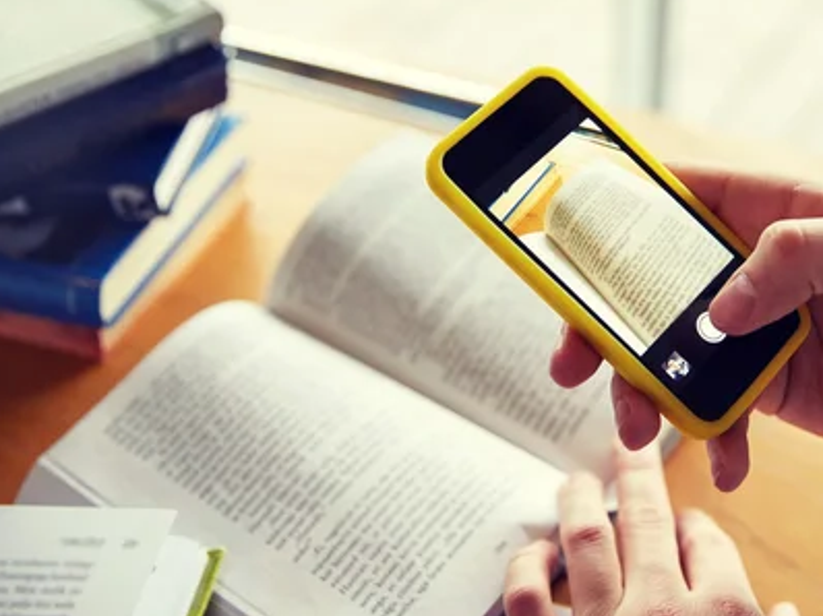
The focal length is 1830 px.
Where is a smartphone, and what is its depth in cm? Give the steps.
Position in the image: (611, 247)
Opposite edges: (478, 110), (751, 404)
Size in pixels = √((751 - 478)² + (404 - 110)²) = 401 px
Physical size ≈ 12.3 cm
Depth = focal length · physical size / size in pixels = 1830 · 12.3 / 401 = 56.1 cm
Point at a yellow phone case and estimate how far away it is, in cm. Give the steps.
Position in the image: (567, 298)
Opposite edges: (464, 125), (741, 414)
Size in pixels = √((741 - 464)² + (414 - 125)²) = 400 px
Physical size ≈ 11.9 cm
Depth = focal length · physical size / size in pixels = 1830 · 11.9 / 400 = 54.4 cm
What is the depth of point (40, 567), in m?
0.534
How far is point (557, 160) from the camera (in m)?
0.568
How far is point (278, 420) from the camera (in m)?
0.597
